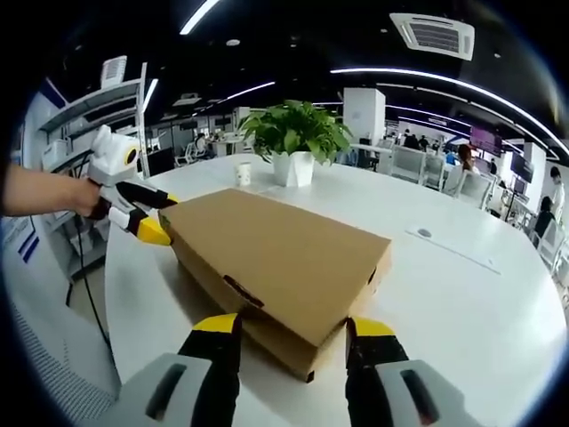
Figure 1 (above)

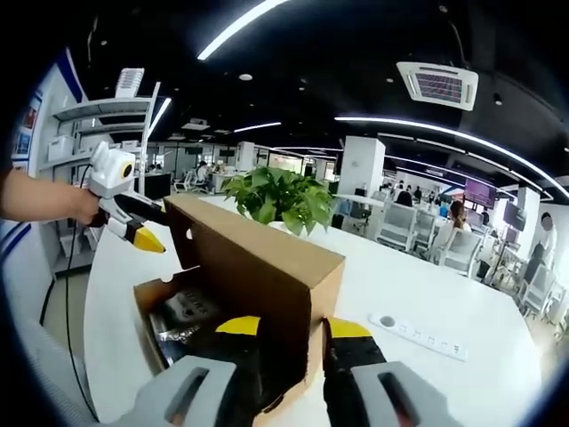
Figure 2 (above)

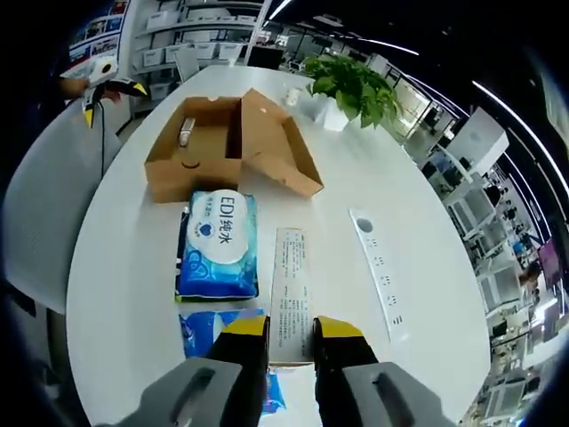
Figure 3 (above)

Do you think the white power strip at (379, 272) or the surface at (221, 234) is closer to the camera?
Weighing the white power strip at (379, 272) against the surface at (221, 234) for camera distance, the nearer is the surface at (221, 234).
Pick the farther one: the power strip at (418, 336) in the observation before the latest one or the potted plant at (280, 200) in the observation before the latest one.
Of the power strip at (418, 336) in the observation before the latest one and the potted plant at (280, 200) in the observation before the latest one, the one farther from the camera is the potted plant.
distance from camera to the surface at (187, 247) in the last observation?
The surface at (187, 247) in the last observation is at a depth of 7.4 in.
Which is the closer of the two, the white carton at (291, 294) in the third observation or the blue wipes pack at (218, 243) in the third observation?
Measured from the camera, the closer of the white carton at (291, 294) in the third observation and the blue wipes pack at (218, 243) in the third observation is the white carton.
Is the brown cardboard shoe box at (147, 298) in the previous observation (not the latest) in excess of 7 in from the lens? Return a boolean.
true
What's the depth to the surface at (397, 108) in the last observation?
The distance from the camera to the surface at (397, 108) in the last observation is 18.5 in.
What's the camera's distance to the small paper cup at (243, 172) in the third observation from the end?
From where the picture was taken, the small paper cup at (243, 172) in the third observation from the end is about 25.5 in away.
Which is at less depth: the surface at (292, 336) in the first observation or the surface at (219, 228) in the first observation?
From the camera's viewpoint, the closer of the surface at (292, 336) in the first observation and the surface at (219, 228) in the first observation is the surface at (292, 336) in the first observation.
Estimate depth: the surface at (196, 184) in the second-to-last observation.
The surface at (196, 184) in the second-to-last observation has a depth from the camera of 195.2 in.
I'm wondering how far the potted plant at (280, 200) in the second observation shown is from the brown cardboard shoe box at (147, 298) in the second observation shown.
From the brown cardboard shoe box at (147, 298) in the second observation shown to the potted plant at (280, 200) in the second observation shown it is 17.9 in.
